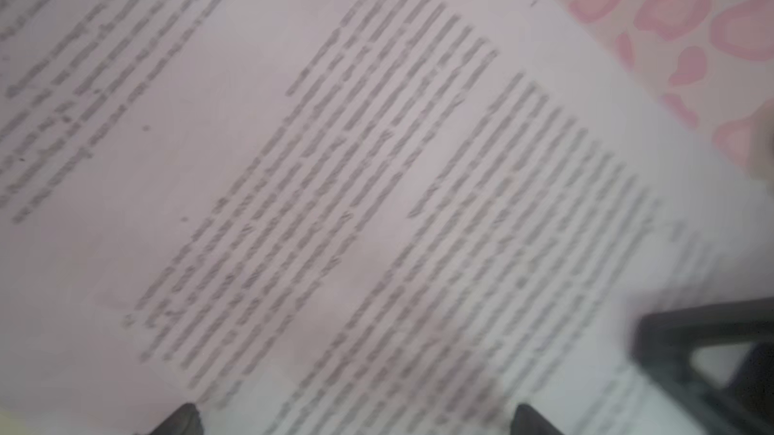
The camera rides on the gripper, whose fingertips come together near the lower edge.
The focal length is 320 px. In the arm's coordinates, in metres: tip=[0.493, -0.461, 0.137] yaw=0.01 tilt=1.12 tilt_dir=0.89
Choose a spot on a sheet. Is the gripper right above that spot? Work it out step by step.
Sheet: pixel (302, 188)
Going straight down, the gripper lands at: (278, 412)
Error right in the picture ≈ -0.013 m, after correcting for the viewing angle (in raw pixels, the point is right of the landing spot)
Error up in the picture ≈ 0.068 m
Picture right, in the arm's axes = (cos(yaw), sin(yaw)) = (cos(0.01), sin(0.01)) = (1.000, 0.010)
Picture up, in the arm's axes = (-sin(yaw), cos(yaw)) = (-0.010, 1.000)
Move = error right × picture right + error up × picture up = -0.013 × (1.000, 0.010) + 0.068 × (-0.010, 1.000) = (-0.014, 0.068) m
Target = tip + move = (0.493, -0.461) + (-0.014, 0.068) = (0.479, -0.393) m
Length of the move = √((-0.014)² + 0.068²) = 0.069 m
Lined up (within 0.02 m)? 0.069 ≥ 0.02, so no
